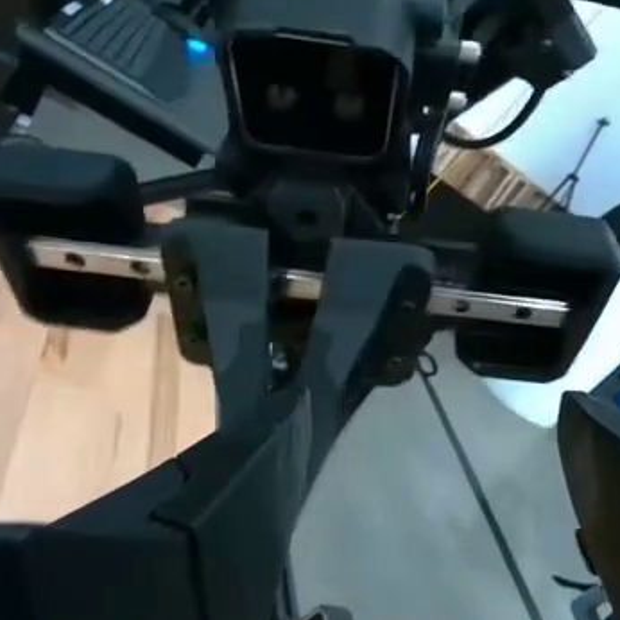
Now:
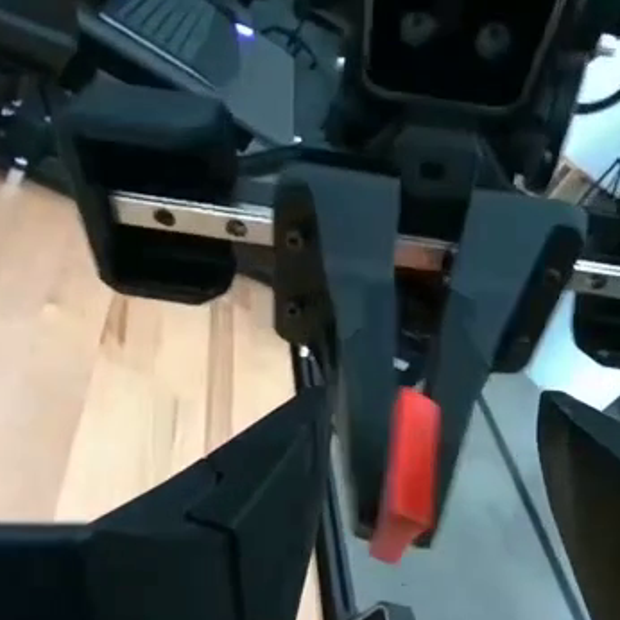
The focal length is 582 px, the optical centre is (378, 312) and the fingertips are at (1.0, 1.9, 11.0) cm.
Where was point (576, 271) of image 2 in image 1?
[440, 298]
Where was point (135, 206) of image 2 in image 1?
[47, 252]
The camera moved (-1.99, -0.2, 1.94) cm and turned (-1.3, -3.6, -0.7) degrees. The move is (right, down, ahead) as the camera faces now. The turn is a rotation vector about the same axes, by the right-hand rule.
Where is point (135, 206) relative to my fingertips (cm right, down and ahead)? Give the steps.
In image 1: (47, 252)
Lens distortion: small
Without the rotation = (47, 252) rotated by (1.3, 3.6, 0.7) degrees = (94, 237)
Disparity in x = 94 - 135 = -41 px
Pixels from centre = 94 - 378 = -284 px
Depth = (focal length * move right - pixels from centre * move ahead) / disparity = (582 * (-1.99) - (-284) * 1.94) / (-41) = (-1158.18 - (-550.96)) / (-41) = -607.22 / (-41) = 14.8 cm
Right of the camera = (x - centre x) * depth / focal length = (135 - 378) * 14.8 / 582 = -6.2 cm
Down from the camera = (y - centre y) * depth / focal length = (206 - 312) * 14.8 / 582 = -2.7 cm
Offset = (right, down, depth) - fingertips = (-6.2, -2.7, 14.8) - (1.0, 1.9, 11.0) = (-7.2, -4.6, 3.8) cm
Would the fingertips close on that exact spot? no
